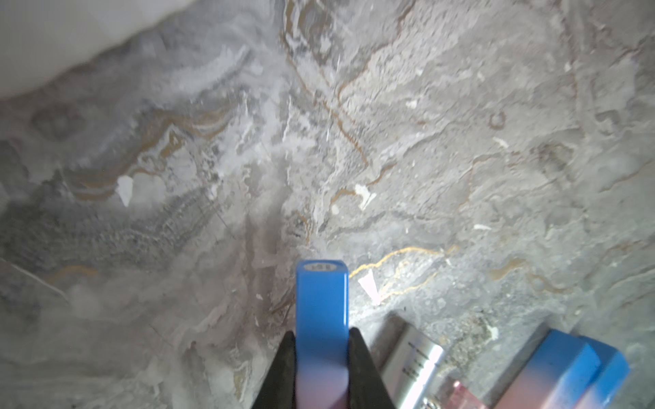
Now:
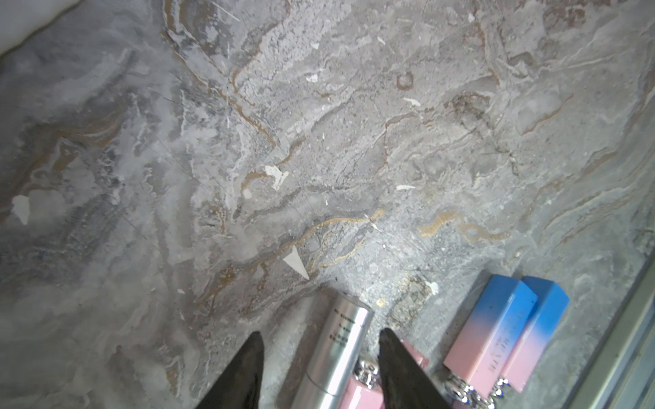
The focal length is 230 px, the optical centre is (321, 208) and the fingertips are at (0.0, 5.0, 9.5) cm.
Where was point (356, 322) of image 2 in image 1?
[430, 359]
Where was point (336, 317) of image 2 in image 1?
[411, 351]
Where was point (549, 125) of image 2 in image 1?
[625, 187]
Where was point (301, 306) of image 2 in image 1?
[368, 331]
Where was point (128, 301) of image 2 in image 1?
[209, 298]
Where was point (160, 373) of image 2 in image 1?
[228, 376]
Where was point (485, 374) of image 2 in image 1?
out of view
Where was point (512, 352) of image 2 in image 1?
out of view
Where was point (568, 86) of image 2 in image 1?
[648, 151]
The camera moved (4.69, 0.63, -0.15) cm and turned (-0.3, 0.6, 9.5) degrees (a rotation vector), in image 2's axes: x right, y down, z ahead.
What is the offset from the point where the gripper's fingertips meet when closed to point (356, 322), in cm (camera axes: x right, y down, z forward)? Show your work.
In image 1: (430, 359)
Lens distortion: small
Without the rotation = (430, 359) rotated by (0.3, -0.6, -9.5) degrees = (450, 337)
Shift in x = 450 - 356 = 94 px
Pixels from centre = 450 - 321 = 129 px
Depth = (focal length × move right - pixels from centre × move ahead) / shift = (230 × 4.69 - 129 × (-0.15)) / 94 = (1078.7 - (-19.35)) / 94 = 1098.05 / 94 = 11.7 cm
Right of the camera ≈ 1.8 cm
Down from the camera ≈ 5.4 cm
Offset = (right, down, depth) - fingertips = (1.8, 5.4, 11.7) - (0.0, 5.0, 9.5) = (1.8, 0.4, 2.2) cm
Between the fingers? no
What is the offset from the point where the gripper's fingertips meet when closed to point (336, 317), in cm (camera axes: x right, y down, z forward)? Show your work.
In image 1: (411, 351)
Lens distortion: small
Without the rotation = (411, 351) rotated by (0.3, -0.6, -9.5) degrees = (430, 332)
Shift in x = 430 - 336 = 94 px
Pixels from centre = 430 - 321 = 109 px
Depth = (focal length × move right - pixels from centre × move ahead) / shift = (230 × 4.69 - 109 × (-0.15)) / 94 = (1078.7 - (-16.35)) / 94 = 1095.05 / 94 = 11.6 cm
Right of the camera ≈ 0.8 cm
Down from the camera ≈ 5.2 cm
Offset = (right, down, depth) - fingertips = (0.8, 5.2, 11.6) - (0.0, 5.0, 9.5) = (0.8, 0.2, 2.1) cm
Between the fingers? no
